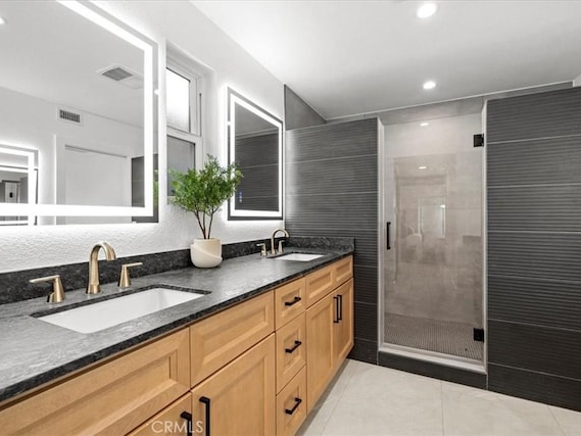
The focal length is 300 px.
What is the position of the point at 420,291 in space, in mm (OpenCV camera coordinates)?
(1325, 747, 2978)

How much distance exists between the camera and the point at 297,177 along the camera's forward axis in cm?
270

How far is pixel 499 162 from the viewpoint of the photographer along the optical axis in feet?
6.39

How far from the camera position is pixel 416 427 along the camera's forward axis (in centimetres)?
164

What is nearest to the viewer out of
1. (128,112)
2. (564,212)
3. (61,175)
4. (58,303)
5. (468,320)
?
(58,303)

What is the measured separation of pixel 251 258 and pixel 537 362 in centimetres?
197

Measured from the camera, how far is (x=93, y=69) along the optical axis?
1.32 metres

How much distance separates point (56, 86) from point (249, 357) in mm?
1291

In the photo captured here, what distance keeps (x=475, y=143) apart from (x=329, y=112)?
6.02 ft

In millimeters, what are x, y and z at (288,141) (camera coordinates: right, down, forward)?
(-14, -709, 2746)

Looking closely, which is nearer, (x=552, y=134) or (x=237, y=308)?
(x=237, y=308)

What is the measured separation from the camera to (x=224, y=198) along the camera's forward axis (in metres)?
1.72

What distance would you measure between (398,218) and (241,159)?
68.2 inches

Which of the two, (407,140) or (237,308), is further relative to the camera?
(407,140)

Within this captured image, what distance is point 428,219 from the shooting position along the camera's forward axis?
2.94 m

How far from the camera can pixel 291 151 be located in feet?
8.94

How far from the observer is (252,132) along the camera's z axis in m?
2.35

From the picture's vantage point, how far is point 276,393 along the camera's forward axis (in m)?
1.29

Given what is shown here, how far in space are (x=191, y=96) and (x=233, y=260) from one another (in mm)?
1080

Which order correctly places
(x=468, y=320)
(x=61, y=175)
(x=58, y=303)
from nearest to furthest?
(x=58, y=303) → (x=61, y=175) → (x=468, y=320)

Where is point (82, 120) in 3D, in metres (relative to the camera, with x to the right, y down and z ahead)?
(-0.89, -0.41, 1.30)

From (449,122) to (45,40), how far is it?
10.0ft

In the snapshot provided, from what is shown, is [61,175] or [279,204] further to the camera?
[279,204]
